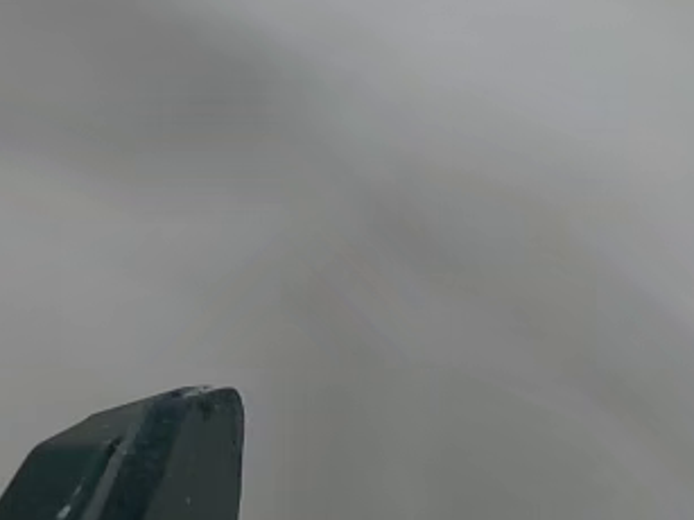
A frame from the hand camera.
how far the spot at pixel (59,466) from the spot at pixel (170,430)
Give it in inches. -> 0.4
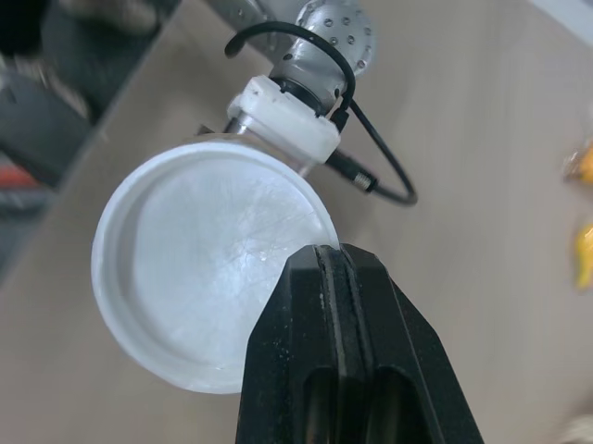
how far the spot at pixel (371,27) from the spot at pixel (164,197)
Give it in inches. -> 8.0
